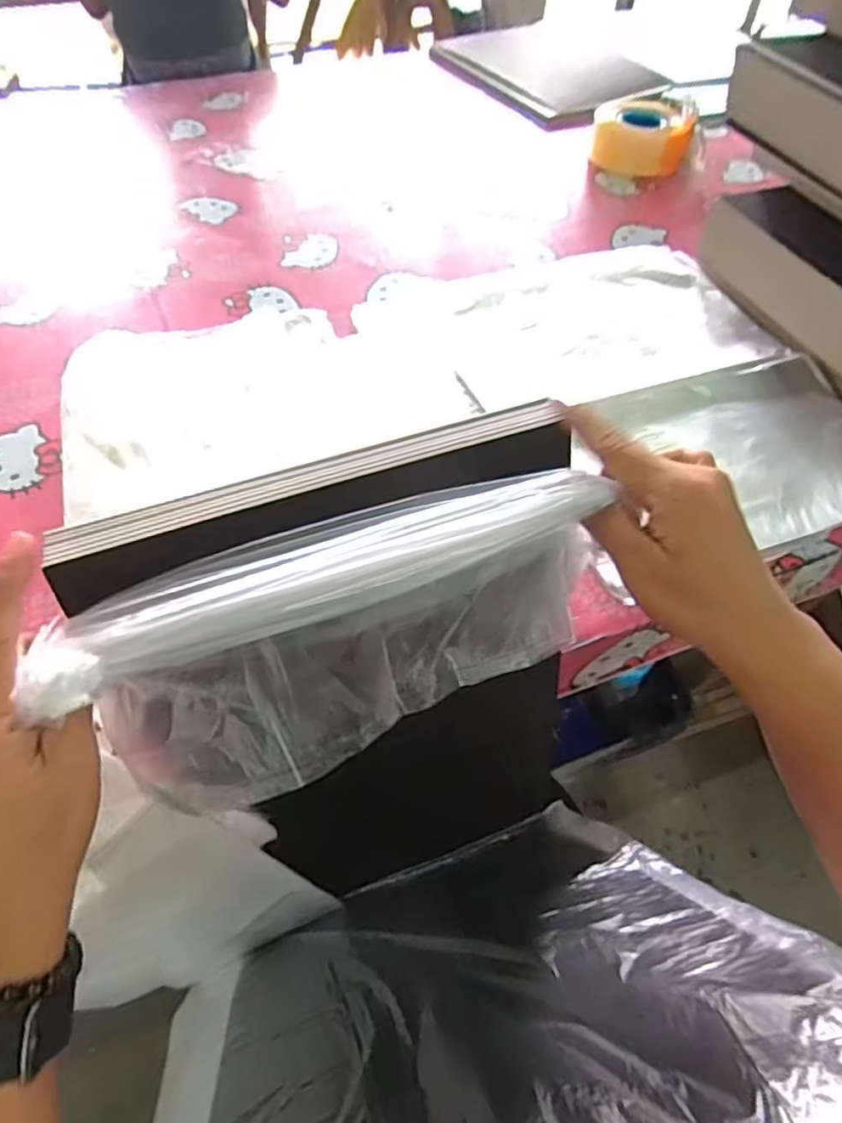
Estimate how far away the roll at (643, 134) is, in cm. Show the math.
Endpoints: (592, 138), (693, 138)
Real span ≈ 14.2 cm
Apparent span = 693 − 592 = 101 px
Focal length ≈ 640 px
Depth = focal length × real span ÷ apparent span = 640 × 14.2 ÷ 101 = 90.0 cm
